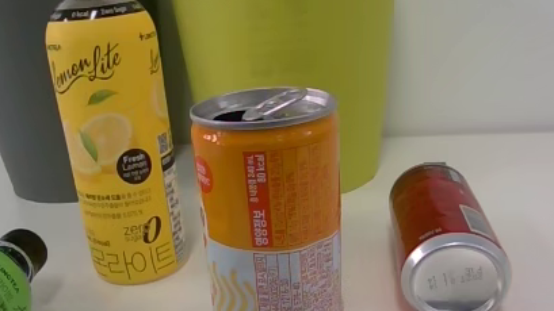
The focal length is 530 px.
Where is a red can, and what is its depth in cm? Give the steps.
Pixel: (450, 241)
Endpoints: (396, 251), (496, 238)
Size in pixels = sqrt((496 - 396)^2 + (251 - 238)^2) = 101 px
True size ≈ 5.1 cm
Depth = focal length * true size / size in pixels = 530 * 5.1 / 101 = 26.8 cm
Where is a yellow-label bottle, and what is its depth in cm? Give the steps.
Pixel: (114, 116)
Endpoints: (60, 114), (166, 98)
Size in pixels = sqrt((166 - 60)^2 + (114 - 98)^2) = 107 px
True size ≈ 6.1 cm
Depth = focal length * true size / size in pixels = 530 * 6.1 / 107 = 30.2 cm
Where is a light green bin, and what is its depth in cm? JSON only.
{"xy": [285, 12], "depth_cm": 37.2}
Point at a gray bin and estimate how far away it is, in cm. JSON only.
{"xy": [2, 53], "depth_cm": 41.9}
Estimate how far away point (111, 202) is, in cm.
31.3
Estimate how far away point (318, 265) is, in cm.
18.8
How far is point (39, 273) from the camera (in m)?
0.363
